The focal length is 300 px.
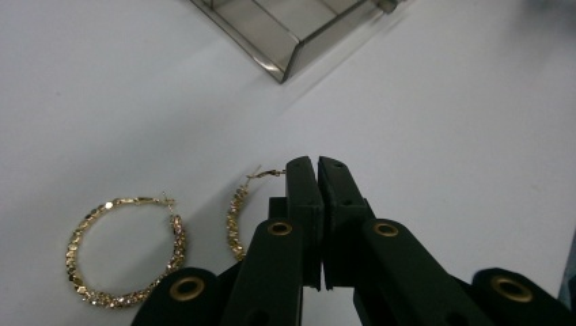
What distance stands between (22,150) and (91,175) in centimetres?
3.1

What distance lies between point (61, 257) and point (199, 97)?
3.73 inches

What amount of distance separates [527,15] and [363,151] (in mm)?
249

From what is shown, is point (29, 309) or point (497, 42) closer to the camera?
point (29, 309)

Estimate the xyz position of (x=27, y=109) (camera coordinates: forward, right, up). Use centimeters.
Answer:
(13.6, -12.1, 2.5)

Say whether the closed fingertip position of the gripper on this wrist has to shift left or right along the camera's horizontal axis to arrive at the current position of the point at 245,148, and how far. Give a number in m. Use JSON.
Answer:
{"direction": "left", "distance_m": 0.032}

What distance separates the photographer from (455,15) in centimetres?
24.9

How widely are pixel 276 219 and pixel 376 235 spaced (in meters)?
0.03

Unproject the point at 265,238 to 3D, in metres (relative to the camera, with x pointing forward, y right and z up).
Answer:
(0.069, -0.005, -0.017)

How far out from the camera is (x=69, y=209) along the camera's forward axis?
123 millimetres

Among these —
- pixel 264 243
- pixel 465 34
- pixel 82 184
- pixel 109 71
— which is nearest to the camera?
pixel 264 243

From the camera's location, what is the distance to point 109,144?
138 mm

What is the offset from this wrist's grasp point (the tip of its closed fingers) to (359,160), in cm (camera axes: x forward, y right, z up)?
(5.4, 3.1, 0.9)

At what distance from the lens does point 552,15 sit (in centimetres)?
28.7

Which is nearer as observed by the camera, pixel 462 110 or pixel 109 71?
pixel 109 71

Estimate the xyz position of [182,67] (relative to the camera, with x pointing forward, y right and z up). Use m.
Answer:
(0.164, -0.059, 0.054)

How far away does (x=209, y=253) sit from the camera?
0.13 metres

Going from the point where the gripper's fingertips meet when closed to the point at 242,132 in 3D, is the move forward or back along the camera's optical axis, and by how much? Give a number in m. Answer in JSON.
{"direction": "forward", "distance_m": 0.044}

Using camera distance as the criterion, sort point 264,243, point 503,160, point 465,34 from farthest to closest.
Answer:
point 465,34 > point 503,160 > point 264,243

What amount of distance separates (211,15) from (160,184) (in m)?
0.11

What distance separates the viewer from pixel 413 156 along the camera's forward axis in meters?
0.18

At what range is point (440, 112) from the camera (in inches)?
7.80

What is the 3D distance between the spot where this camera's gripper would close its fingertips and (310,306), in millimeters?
58

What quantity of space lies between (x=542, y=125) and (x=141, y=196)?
0.894 feet

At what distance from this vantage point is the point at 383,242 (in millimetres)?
67

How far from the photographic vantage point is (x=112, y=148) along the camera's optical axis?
138mm

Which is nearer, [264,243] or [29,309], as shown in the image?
[264,243]
